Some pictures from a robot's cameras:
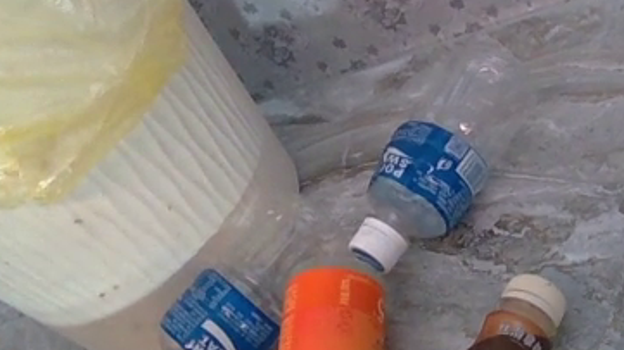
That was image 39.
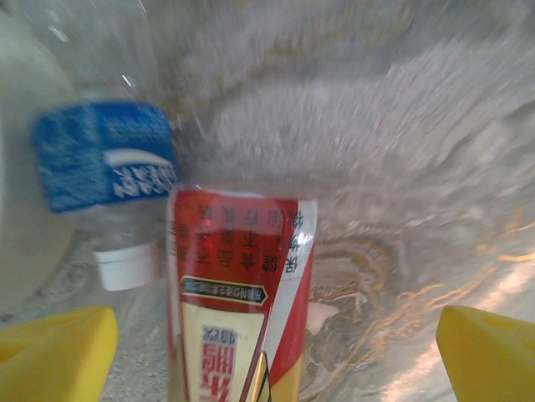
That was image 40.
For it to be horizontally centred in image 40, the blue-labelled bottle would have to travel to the right.
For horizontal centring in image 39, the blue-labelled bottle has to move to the left.
